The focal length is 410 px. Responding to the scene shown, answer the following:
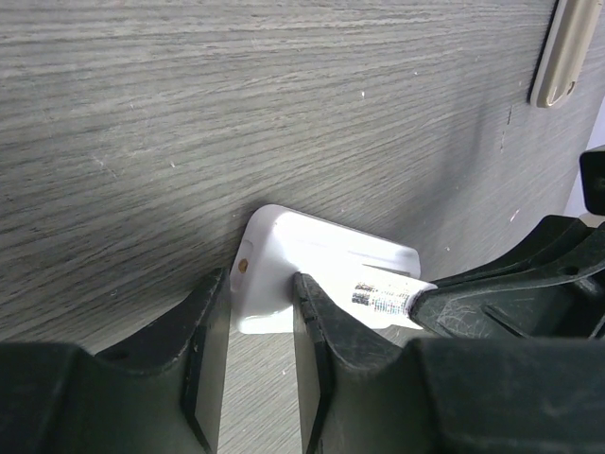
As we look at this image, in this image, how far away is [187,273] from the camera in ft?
0.452

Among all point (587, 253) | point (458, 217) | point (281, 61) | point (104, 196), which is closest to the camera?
point (104, 196)

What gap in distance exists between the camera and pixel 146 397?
1.88 inches

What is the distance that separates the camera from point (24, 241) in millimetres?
95

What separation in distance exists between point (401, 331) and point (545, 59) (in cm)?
24.0

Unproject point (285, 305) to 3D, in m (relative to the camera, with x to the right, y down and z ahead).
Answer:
(-0.007, 0.030, 0.157)

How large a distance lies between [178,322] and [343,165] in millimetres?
117

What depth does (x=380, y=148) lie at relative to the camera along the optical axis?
20.5 cm

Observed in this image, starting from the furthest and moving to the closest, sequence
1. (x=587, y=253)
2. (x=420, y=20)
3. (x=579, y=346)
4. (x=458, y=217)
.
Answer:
(x=458, y=217)
(x=587, y=253)
(x=420, y=20)
(x=579, y=346)

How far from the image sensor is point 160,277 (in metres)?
0.130

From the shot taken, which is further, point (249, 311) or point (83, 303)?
point (249, 311)

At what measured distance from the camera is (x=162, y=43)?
106mm

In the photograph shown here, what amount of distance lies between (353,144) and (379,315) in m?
0.080

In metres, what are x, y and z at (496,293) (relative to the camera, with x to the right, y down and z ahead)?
(0.095, 0.033, 0.210)

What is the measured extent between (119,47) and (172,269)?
0.223 feet

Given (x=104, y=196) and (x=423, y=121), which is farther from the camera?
(x=423, y=121)

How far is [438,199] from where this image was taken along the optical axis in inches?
11.01

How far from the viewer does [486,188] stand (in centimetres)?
34.9

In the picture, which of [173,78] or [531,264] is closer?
[173,78]

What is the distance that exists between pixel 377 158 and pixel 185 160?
0.362 ft

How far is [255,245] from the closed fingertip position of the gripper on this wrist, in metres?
0.012

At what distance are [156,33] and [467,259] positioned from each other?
0.333 m

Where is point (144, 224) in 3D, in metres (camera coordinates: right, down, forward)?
(-0.048, -0.001, 0.119)

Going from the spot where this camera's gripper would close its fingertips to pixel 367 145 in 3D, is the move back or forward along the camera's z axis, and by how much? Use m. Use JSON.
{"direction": "forward", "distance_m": 0.047}

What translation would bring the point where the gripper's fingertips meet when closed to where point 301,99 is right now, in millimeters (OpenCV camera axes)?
(16, -66, 4)

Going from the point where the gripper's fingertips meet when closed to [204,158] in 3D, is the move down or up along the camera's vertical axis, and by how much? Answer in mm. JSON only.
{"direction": "up", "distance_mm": 41}

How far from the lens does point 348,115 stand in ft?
0.581
